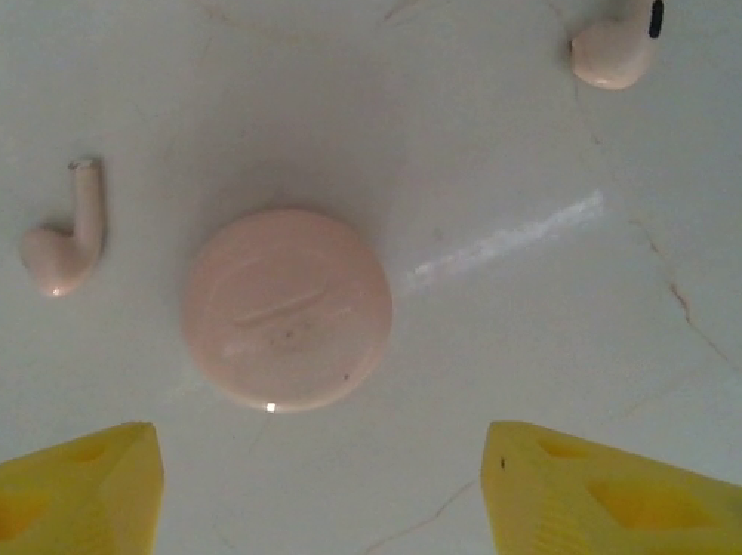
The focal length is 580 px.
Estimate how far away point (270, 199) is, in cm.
14.1
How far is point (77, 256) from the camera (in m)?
0.135
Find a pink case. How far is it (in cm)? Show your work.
Location: (288, 310)
Edges: (182, 309), (391, 309)
Span in pixels = 391 − 182 = 209 px
Real span ≈ 4.8 cm
Depth = focal length × real span / span in pixels = 580 × 4.8 / 209 = 13.3 cm
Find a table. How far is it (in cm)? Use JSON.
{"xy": [283, 14], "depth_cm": 12.7}
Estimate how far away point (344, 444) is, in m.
0.165
